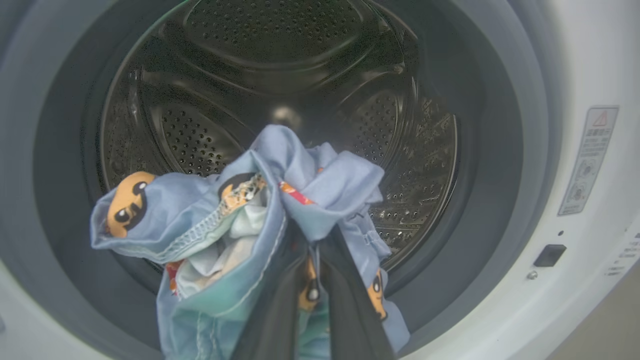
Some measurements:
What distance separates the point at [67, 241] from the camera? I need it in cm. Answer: Approximately 13.2cm.
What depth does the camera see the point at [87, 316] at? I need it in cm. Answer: 13.7cm or so.
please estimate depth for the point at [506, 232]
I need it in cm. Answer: 16.5cm or so.
